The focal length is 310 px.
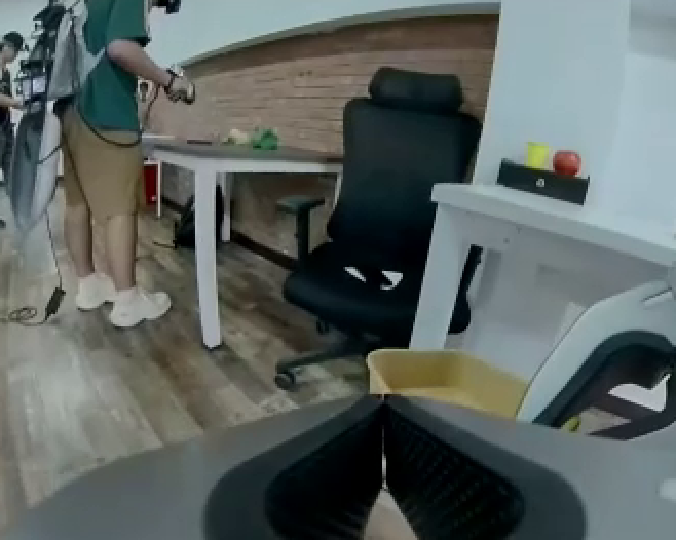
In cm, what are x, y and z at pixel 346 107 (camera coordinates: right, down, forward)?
(2.1, -64.0, 113.6)

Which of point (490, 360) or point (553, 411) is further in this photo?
point (490, 360)

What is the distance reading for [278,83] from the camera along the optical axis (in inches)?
68.94

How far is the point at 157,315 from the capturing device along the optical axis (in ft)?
4.468

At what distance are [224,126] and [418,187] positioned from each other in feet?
6.000

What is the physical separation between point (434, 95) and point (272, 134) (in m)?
0.766

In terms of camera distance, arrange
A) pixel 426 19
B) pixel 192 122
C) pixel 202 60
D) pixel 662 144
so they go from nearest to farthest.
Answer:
1. pixel 662 144
2. pixel 426 19
3. pixel 202 60
4. pixel 192 122

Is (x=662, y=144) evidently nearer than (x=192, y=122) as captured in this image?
Yes

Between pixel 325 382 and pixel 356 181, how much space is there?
74.7cm

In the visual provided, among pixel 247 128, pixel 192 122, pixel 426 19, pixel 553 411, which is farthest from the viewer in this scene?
pixel 192 122

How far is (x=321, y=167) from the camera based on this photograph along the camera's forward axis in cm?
133.4

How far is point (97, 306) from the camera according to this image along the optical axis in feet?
4.432

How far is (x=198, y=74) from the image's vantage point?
7.747ft

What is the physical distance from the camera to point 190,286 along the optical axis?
167.0cm

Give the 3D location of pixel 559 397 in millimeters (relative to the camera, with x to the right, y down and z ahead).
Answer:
(106, 65, 125)

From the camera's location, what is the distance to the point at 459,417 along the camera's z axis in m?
0.087

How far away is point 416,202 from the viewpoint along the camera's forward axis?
1.075m

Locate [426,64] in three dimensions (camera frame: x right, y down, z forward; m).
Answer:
(0.364, -0.892, 1.146)

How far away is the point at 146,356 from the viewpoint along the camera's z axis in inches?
44.03

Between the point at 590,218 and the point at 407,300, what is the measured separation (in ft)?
1.661

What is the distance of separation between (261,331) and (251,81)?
1.667 m

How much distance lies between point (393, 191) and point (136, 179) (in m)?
1.006

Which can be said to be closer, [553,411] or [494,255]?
[553,411]
